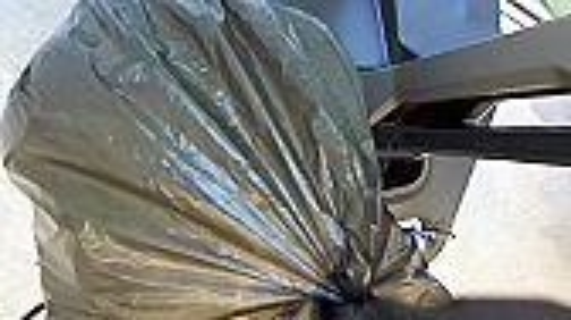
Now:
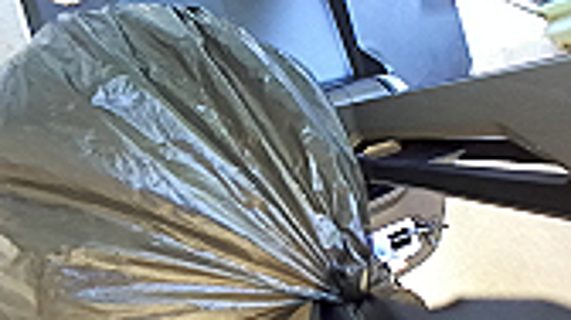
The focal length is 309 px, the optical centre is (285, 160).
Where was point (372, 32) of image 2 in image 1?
[414, 29]
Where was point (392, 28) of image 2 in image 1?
[434, 30]
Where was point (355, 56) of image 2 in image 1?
[394, 48]
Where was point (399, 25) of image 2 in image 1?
[441, 29]
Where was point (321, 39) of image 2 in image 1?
[363, 27]
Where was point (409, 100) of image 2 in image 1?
[460, 56]
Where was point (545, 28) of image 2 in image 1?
out of view
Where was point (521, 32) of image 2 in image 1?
hidden
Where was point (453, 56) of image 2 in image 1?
hidden
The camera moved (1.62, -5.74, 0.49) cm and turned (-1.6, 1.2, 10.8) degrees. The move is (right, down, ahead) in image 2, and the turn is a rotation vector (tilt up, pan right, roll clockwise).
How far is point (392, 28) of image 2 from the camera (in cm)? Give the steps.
Same point in image 1: (434, 30)
Lens distortion: small
With the camera's turn undone = (434, 30) rotated by (1.6, -1.2, -10.8) degrees = (400, -4)
Shift in y = -4 - 28 = -32 px
Pixels from centre = -4 - 160 = -164 px
Depth = (focal length * move down - pixels from centre * move ahead) / shift = (309 * (-5.74) - (-164) * 0.49) / (-32) = (-1773.66 - (-80.36)) / (-32) = -1693.3 / (-32) = 52.9 cm
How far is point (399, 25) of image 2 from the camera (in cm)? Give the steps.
Same point in image 1: (441, 29)
Lens distortion: small
With the camera's turn undone = (441, 29) rotated by (1.6, -1.2, -10.8) degrees = (407, -7)
Shift in y = -7 - 25 = -32 px
Pixels from centre = -7 - 160 = -167 px
Depth = (focal length * move down - pixels from centre * move ahead) / shift = (309 * (-5.74) - (-167) * 0.49) / (-32) = (-1773.66 - (-81.83)) / (-32) = -1691.83 / (-32) = 52.9 cm
